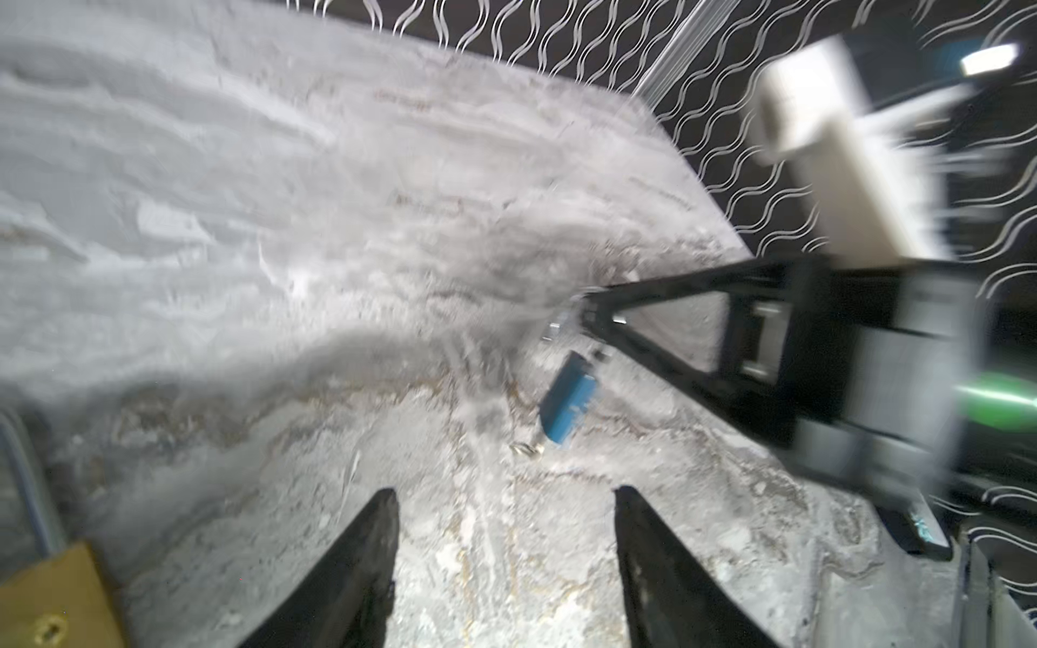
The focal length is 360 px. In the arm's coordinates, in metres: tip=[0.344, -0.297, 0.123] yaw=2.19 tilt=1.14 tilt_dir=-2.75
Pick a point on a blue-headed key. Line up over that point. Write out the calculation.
Blue-headed key: pixel (570, 401)
Going straight down, the gripper lands at: (402, 545)
Offset right in the picture ≈ 0.052 m
Offset up in the picture ≈ 0.051 m
Picture right, in the arm's axes = (cos(yaw), sin(yaw)) = (cos(2.19), sin(2.19)) = (-0.580, 0.814)
Picture up, in the arm's axes = (-sin(yaw), cos(yaw)) = (-0.814, -0.580)
Move = offset right * picture right + offset up * picture up = 0.052 * (-0.580, 0.814) + 0.051 * (-0.814, -0.580) = (-0.072, 0.013) m
New position = tip + move = (0.344, -0.297) + (-0.072, 0.013) = (0.272, -0.284) m
Distance to move = sqrt((-0.072)^2 + 0.013^2) = 0.073 m
Lined up before moving (within 0.02 m)? 0.073 >= 0.02, so no
